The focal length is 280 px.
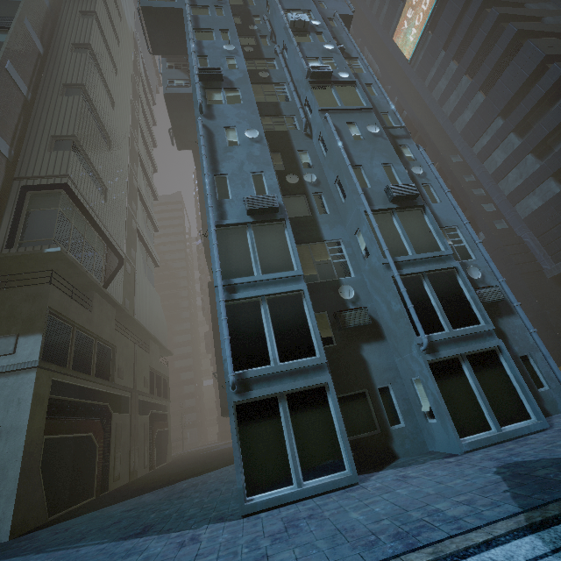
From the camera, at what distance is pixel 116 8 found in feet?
113

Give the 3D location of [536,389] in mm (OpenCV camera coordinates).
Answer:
(9366, 4000, 10281)

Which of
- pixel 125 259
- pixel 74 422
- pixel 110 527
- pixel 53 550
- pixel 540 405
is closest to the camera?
pixel 53 550

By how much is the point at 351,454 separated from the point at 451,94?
38835mm

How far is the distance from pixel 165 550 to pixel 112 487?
1622 centimetres

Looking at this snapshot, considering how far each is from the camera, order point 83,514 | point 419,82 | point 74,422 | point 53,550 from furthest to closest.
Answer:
1. point 419,82
2. point 74,422
3. point 83,514
4. point 53,550

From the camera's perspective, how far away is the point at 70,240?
58.6 ft

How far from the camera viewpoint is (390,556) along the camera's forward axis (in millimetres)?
3697

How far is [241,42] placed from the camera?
19562 millimetres

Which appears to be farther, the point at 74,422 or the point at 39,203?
the point at 39,203

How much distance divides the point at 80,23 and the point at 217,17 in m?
18.0

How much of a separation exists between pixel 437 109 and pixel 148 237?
3765 centimetres

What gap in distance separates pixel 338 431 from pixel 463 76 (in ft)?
125

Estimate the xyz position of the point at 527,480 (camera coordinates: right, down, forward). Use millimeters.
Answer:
(4440, 3604, 5047)

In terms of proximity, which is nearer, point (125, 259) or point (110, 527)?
point (110, 527)

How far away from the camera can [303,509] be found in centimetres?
619

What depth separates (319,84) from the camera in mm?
15359

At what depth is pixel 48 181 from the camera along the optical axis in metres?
17.2

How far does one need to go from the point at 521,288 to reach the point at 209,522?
91.9 feet

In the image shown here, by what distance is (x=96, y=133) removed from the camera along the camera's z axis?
23031mm

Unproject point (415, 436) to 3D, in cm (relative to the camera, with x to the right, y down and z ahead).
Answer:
(442, 508, 916)

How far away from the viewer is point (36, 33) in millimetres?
21688
